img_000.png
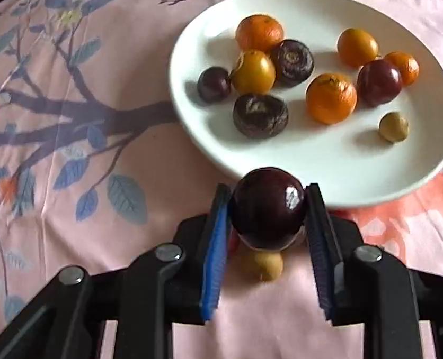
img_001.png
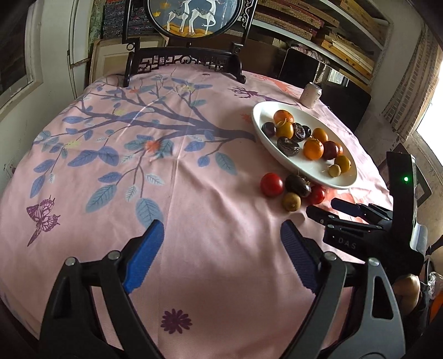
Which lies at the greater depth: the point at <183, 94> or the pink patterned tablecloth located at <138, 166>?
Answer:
The point at <183, 94> lies farther out.
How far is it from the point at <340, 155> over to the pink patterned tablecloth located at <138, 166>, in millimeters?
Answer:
388 mm or so.
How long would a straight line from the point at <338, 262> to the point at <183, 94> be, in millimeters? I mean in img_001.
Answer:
The distance is about 406 mm.
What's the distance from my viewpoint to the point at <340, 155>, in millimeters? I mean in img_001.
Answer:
Its depth is about 310 mm.
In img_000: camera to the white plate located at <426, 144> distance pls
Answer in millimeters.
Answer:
Roughly 230 mm.
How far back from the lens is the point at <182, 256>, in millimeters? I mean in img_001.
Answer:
The depth is 148 mm.
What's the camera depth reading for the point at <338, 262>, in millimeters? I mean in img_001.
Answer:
That's 62 mm.
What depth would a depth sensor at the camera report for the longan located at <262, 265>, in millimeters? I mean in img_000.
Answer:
191 mm, roughly.
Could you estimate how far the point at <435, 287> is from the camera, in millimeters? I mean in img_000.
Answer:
I'd estimate 72 mm.
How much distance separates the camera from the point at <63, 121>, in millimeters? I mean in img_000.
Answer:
Its depth is about 266 mm.
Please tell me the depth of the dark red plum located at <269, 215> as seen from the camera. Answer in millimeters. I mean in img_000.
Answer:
I'd estimate 109 mm.
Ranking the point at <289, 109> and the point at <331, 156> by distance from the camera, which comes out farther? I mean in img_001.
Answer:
The point at <289, 109> is further away.
